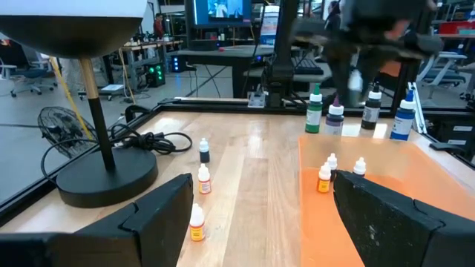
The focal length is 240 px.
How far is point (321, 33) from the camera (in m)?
0.303
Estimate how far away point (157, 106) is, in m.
0.772
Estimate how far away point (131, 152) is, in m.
0.458
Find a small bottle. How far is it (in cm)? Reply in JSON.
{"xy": [197, 219], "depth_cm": 28.6}
